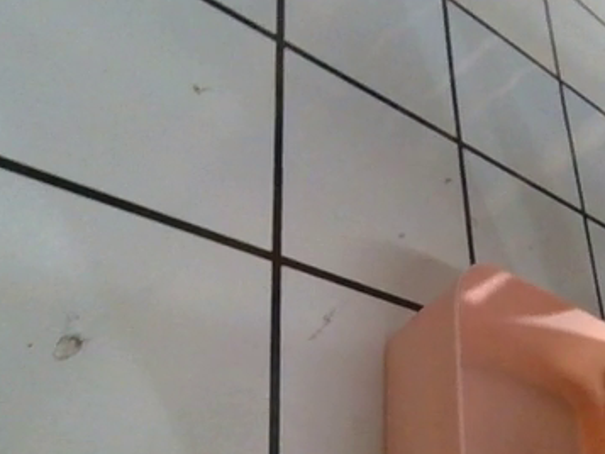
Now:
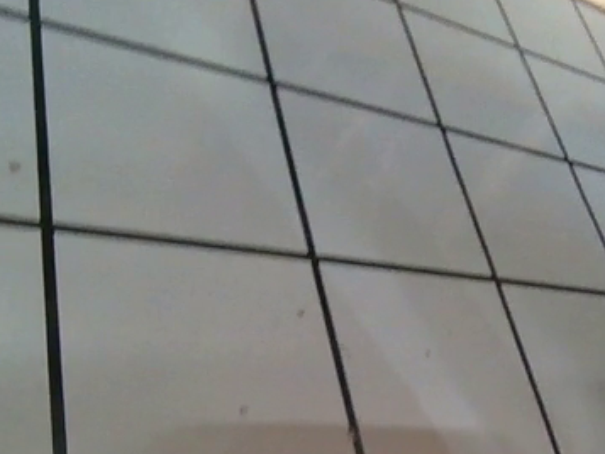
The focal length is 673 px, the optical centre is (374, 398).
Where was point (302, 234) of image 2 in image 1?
[453, 119]
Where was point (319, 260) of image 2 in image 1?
[463, 145]
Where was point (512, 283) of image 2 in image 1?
[595, 222]
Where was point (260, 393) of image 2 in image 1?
[414, 227]
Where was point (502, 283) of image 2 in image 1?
[587, 219]
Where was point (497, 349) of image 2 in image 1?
[578, 266]
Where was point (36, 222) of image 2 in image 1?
[272, 35]
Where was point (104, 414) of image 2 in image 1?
[308, 197]
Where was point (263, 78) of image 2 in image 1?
out of view
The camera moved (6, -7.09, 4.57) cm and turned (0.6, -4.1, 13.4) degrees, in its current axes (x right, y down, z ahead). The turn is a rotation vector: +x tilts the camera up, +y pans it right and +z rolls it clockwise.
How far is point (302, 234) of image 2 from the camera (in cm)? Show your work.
Match in image 1: (453, 119)
Lens distortion: small
With the camera's turn undone = (453, 119) rotated by (-0.6, 4.1, -13.4) degrees = (435, 109)
Parallax in x = 435 - 302 = 133 px
Pixels from centre = 435 - 374 = 61 px
Depth = (focal length * move right - pixels from centre * move ahead) / parallax = (673 * 6 - 61 * 4.57) / 133 = (4038 - 278.77) / 133 = 3759.23 / 133 = 28.3 cm
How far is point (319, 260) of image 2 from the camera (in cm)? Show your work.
Match in image 1: (463, 145)
Lens distortion: small
With the camera's turn undone = (463, 145) rotated by (-0.6, 4.1, -13.4) degrees = (451, 131)
Parallax in x = 451 - 319 = 132 px
Pixels from centre = 451 - 374 = 77 px
Depth = (focal length * move right - pixels from centre * move ahead) / parallax = (673 * 6 - 77 * 4.57) / 132 = (4038 - 351.89) / 132 = 3686.11 / 132 = 27.9 cm
